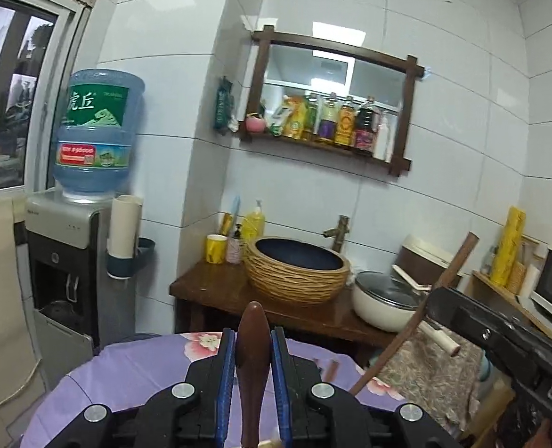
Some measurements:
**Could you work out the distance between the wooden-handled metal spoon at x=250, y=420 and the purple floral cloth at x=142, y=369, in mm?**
About 480mm apart.

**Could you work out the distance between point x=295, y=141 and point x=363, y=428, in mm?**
About 1164mm apart.

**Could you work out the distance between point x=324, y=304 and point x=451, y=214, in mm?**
About 778mm apart.

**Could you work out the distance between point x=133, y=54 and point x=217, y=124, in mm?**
About 443mm apart.

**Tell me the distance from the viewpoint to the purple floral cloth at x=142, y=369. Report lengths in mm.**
Depth: 472mm.

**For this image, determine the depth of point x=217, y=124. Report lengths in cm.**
Depth: 97.6cm.

